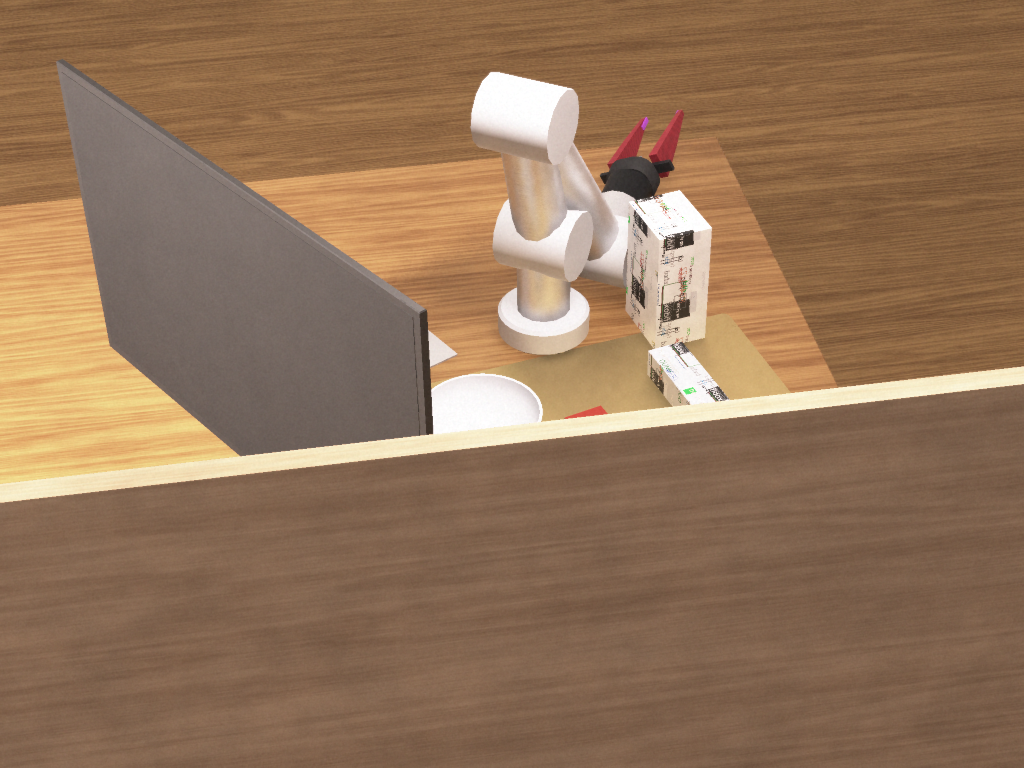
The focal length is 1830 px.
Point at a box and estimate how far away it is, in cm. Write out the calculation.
Pixel: (667, 269)
Edge pixels: (666, 345), (670, 192)
Size in the image = √((670 - 666)² + (345 - 192)²) = 153 px
Real size ≈ 18.1 cm
Distance from the camera = focal length · real size / size in the image = 1830 · 18.1 / 153 = 216.5 cm
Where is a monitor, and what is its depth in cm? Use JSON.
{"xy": [238, 295], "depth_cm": 174.6}
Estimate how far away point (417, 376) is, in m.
1.544
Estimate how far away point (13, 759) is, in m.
1.419
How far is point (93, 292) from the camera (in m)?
2.291
